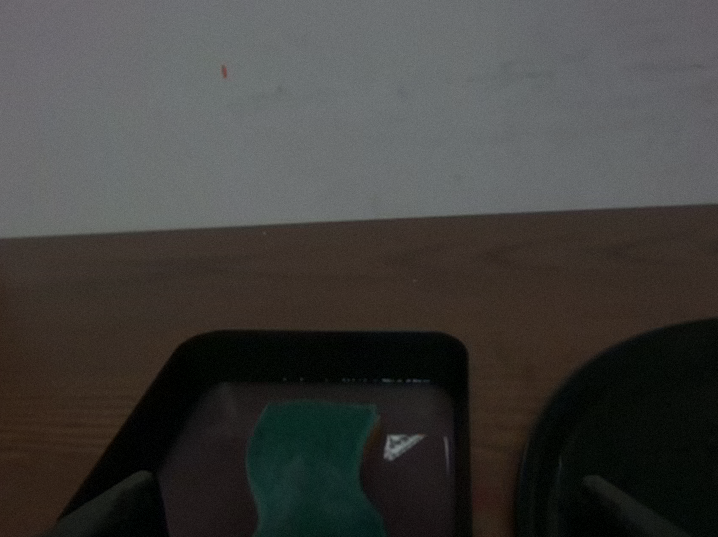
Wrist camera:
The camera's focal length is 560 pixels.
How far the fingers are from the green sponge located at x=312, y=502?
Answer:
Estimated at 18.0 centimetres.
